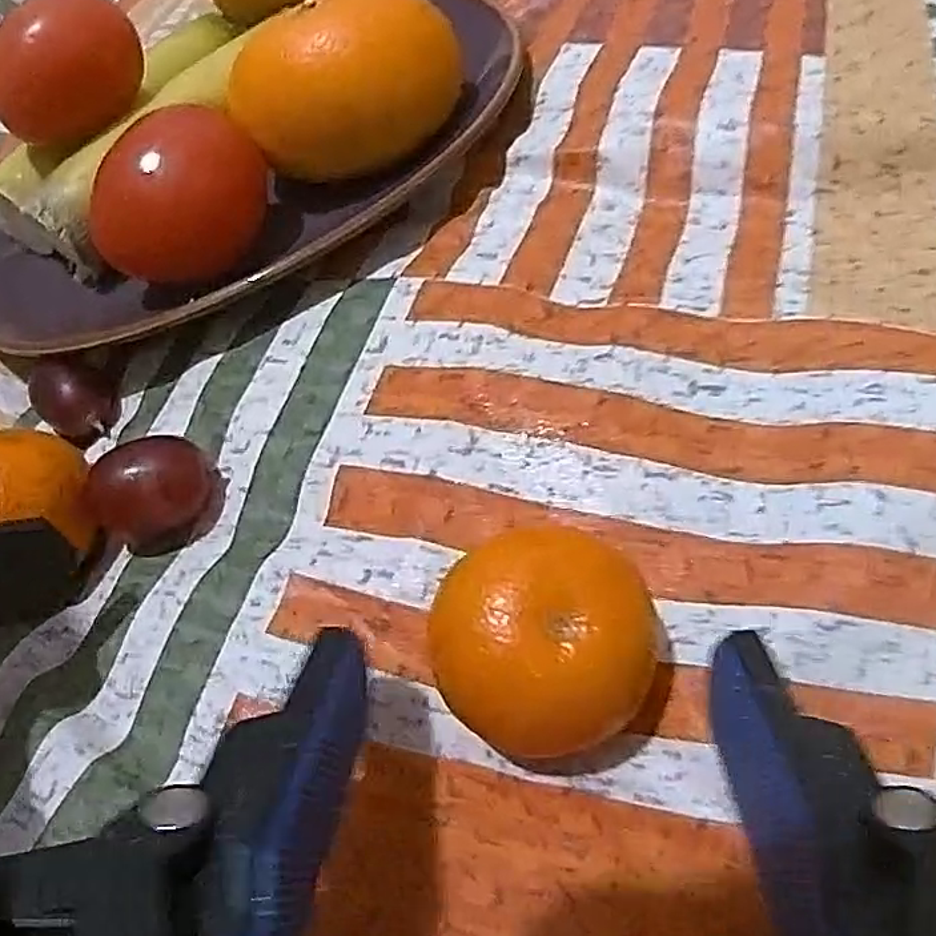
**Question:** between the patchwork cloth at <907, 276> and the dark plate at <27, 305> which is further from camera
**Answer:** Looks like the dark plate.

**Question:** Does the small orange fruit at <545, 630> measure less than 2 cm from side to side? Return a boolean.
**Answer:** false

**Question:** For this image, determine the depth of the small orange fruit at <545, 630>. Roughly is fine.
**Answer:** 4 in or so.

